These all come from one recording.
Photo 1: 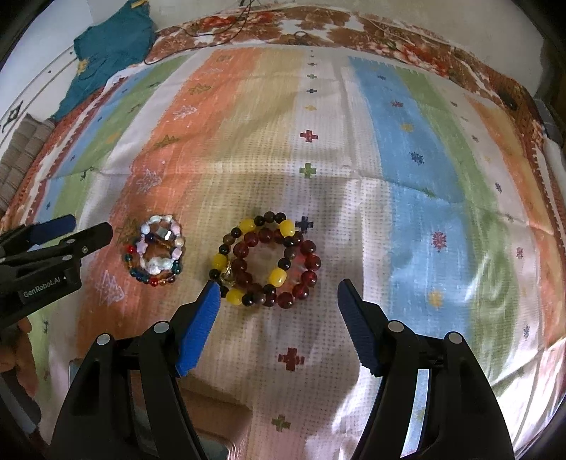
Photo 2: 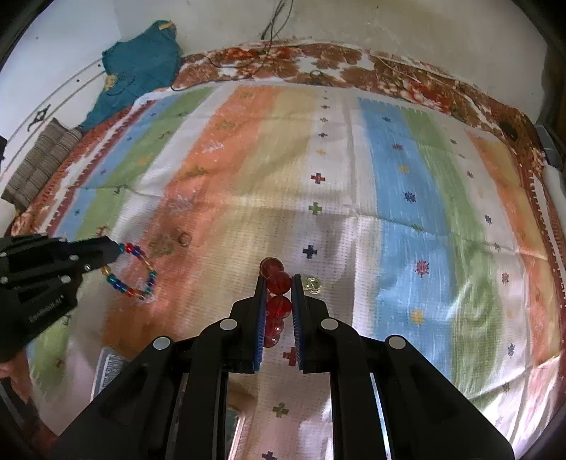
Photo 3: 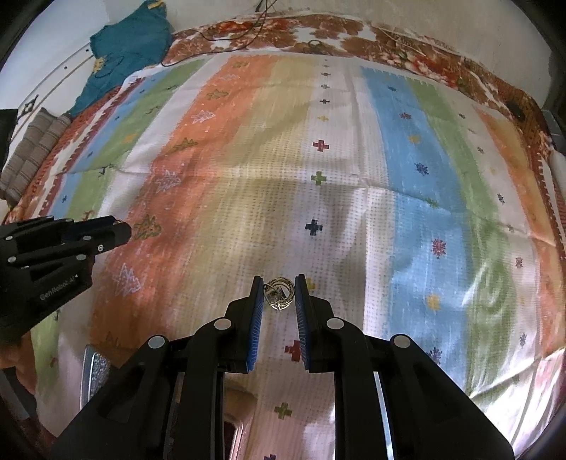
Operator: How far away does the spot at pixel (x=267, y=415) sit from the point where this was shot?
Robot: I'd estimate 5.3 inches.
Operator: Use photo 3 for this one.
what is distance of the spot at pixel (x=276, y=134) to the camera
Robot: Roughly 10.5 inches from the viewpoint.
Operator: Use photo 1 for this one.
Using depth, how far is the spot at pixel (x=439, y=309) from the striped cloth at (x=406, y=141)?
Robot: approx 8.3 inches
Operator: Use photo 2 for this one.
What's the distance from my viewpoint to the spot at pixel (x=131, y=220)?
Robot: It's roughly 10.9 inches from the lens.
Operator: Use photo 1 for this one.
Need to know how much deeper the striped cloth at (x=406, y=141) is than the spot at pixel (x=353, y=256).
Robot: It's 2.4 inches deeper.
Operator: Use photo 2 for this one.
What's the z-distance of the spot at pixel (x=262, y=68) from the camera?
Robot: 21.9 inches or so.
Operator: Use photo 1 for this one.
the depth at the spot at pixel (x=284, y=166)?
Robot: About 8.6 inches from the camera.
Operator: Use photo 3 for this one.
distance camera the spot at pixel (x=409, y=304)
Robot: About 6.8 inches from the camera.
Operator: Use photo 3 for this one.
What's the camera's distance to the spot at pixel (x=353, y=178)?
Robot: Looks like 9.1 inches.
